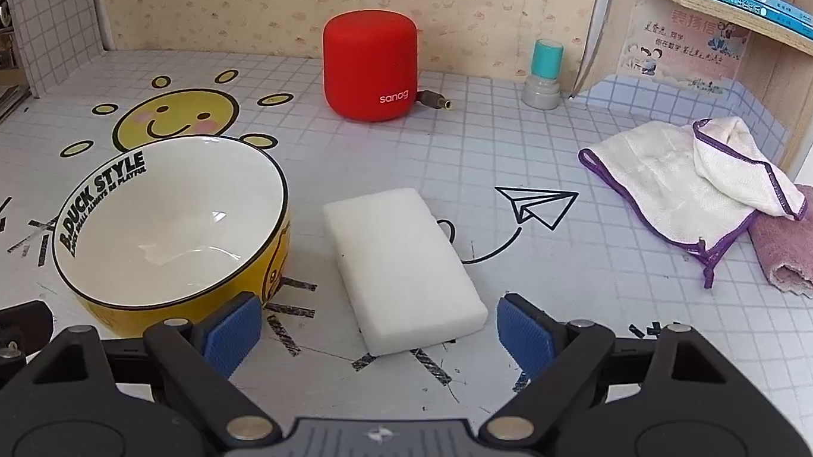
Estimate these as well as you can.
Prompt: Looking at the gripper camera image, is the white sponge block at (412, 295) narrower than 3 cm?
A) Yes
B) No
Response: B) No

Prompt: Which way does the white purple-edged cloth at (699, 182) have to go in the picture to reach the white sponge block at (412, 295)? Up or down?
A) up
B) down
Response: B) down

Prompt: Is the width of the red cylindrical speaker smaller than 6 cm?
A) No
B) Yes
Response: A) No

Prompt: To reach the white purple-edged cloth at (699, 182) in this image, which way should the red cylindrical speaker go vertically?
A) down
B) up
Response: A) down

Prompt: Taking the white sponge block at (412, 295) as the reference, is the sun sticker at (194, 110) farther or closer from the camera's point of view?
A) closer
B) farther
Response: B) farther

